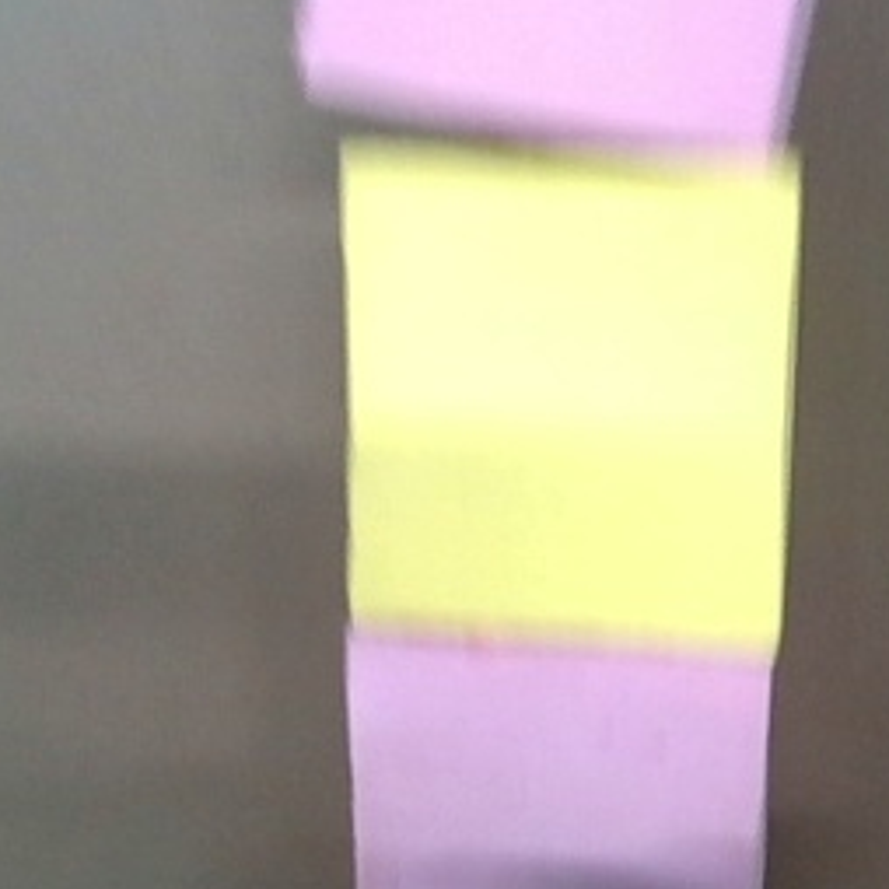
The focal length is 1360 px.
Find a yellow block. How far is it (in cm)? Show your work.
Position in the image: (568, 327)
Endpoints: (549, 639), (574, 160)
Size in the image = sqrt((574 - 549)**2 + (639 - 160)**2) = 480 px
Physical size ~ 6.1 cm
Distance from the camera = focal length * physical size / size in the image = 1360 * 6.1 / 480 = 17.3 cm
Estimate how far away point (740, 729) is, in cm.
18.0
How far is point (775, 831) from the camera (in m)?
0.24
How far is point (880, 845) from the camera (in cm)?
24.0
